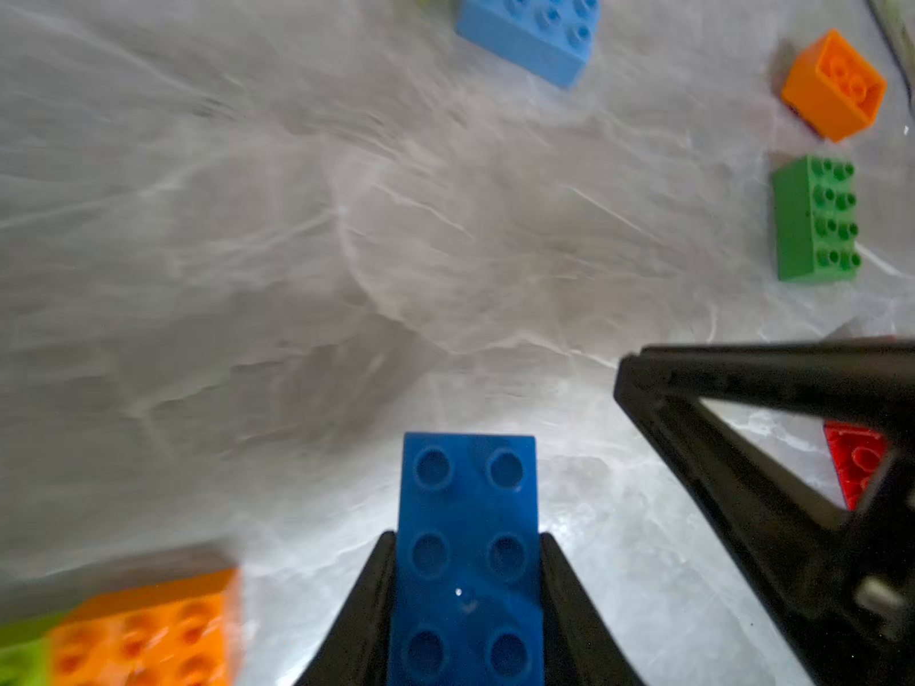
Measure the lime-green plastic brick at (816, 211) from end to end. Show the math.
True span ≈ 6.6 cm
Endpoints: (813, 156), (820, 281)
Apparent span = √((820 − 813)² + (281 − 156)²) = 125 px
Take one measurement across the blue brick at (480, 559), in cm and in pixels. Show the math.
True span ≈ 3.0 cm
Endpoints: (396, 559), (538, 559)
Apparent span = 538 − 396 = 142 px
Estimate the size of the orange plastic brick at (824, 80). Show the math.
True span ≈ 5.6 cm
Endpoints: (799, 55), (870, 125)
Apparent span = √((870 − 799)² + (125 − 55)²) = 100 px
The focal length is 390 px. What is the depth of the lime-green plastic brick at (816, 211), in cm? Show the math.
Distance from the camera = focal length × true span / apparent span = 390 × 6.6 / 125 = 20.6 cm
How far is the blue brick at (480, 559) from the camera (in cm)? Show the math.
Distance from the camera = focal length × true span / apparent span = 390 × 3.0 / 142 = 8.2 cm
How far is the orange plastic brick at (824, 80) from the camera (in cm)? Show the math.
Distance from the camera = focal length × true span / apparent span = 390 × 5.6 / 100 = 21.8 cm
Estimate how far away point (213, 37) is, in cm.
16.1
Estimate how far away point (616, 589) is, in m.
0.185
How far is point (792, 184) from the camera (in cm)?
22.2
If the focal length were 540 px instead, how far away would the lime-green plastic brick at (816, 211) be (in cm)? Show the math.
Distance from the camera = focal length × true span / apparent span = 540 × 6.6 / 125 = 28.5 cm
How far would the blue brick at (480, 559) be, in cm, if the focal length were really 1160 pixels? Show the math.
Distance from the camera = focal length × true span / apparent span = 1160 × 3.0 / 142 = 24.5 cm
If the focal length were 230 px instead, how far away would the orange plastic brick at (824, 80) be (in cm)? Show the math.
Distance from the camera = focal length × true span / apparent span = 230 × 5.6 / 100 = 12.9 cm
